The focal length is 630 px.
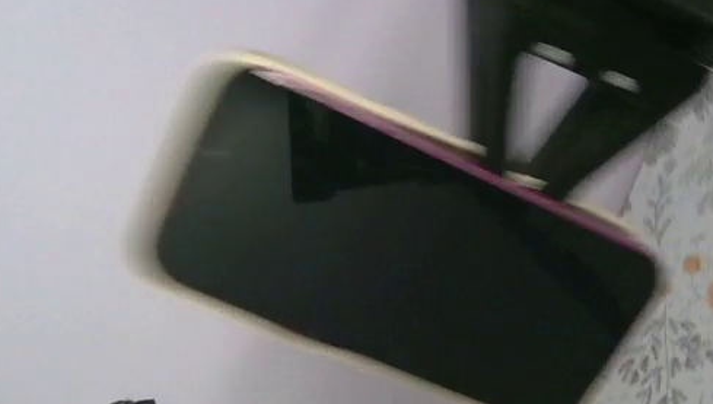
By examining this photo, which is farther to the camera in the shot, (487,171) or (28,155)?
(28,155)

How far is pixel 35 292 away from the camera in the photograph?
45.3 centimetres

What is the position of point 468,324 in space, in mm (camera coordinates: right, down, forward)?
(34, 37, 190)

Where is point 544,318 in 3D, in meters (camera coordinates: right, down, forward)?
(0.058, 0.036, 0.188)

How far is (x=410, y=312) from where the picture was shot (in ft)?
0.621

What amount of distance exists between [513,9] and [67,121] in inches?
15.12

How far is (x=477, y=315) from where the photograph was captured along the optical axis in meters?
0.189

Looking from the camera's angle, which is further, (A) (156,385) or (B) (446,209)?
(A) (156,385)

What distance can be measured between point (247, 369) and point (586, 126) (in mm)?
396

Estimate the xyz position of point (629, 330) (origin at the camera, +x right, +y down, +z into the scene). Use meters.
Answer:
(0.086, 0.040, 0.188)

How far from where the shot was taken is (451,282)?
0.186 metres

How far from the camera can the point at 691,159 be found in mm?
648

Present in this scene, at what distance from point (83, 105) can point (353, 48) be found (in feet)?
0.700

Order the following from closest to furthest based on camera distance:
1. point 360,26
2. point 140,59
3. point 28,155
1. point 28,155
2. point 140,59
3. point 360,26

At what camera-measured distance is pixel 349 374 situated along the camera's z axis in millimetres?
555

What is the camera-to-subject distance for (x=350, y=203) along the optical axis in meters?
0.180

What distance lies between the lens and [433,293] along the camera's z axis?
0.187 metres

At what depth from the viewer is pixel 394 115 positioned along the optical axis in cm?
18.3

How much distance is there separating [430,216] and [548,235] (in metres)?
0.036

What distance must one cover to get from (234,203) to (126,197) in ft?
1.059

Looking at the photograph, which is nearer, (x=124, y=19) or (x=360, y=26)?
(x=124, y=19)

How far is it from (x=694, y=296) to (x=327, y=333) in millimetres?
498

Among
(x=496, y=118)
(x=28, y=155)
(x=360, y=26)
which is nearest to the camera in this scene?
(x=496, y=118)
